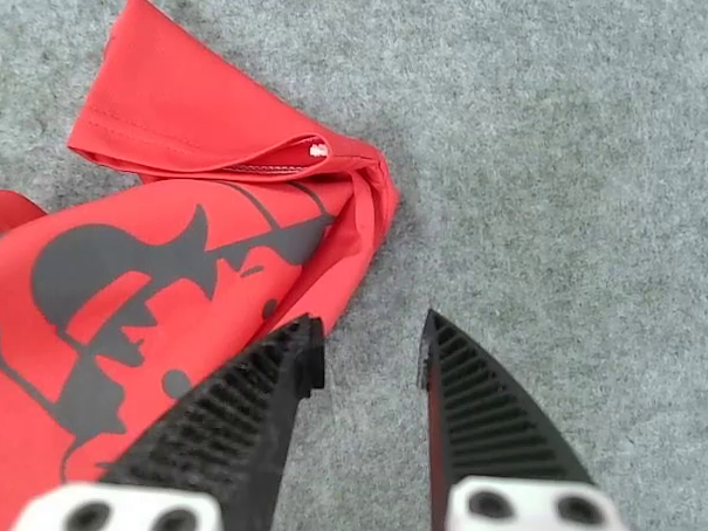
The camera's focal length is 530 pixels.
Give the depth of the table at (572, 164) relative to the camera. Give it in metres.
approx. 0.275 metres
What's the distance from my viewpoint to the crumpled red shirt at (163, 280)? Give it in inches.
approx. 7.5 inches
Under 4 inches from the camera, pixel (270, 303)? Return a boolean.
false
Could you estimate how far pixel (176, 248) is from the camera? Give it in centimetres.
approx. 19.0 centimetres
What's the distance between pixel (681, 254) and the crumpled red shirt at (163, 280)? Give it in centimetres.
approx. 25.7 centimetres
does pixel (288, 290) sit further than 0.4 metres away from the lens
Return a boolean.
false
